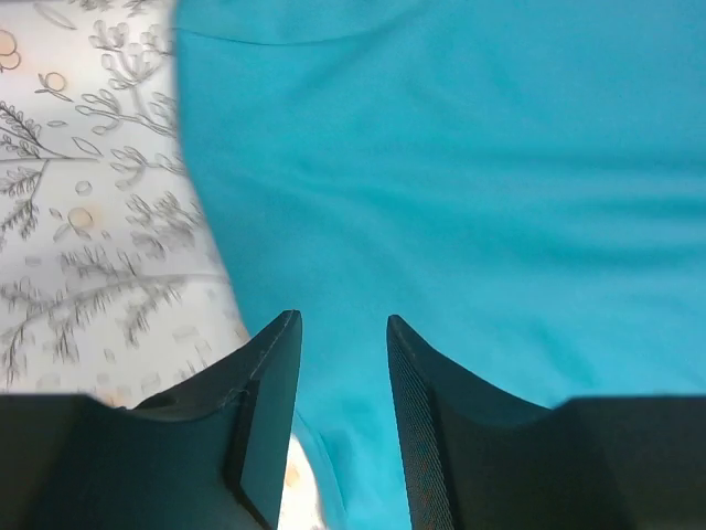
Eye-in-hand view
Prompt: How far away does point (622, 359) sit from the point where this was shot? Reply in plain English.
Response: It's about 10.4 in away.

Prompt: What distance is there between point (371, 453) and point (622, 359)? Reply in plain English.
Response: That's roughly 6.5 in.

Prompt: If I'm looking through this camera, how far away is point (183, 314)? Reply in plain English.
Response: Roughly 7.3 in from the viewpoint.

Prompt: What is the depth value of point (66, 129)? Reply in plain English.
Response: It's about 6.0 in away.

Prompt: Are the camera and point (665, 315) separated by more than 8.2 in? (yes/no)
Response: yes

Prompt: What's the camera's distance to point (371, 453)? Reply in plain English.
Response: Maybe 9.3 in.

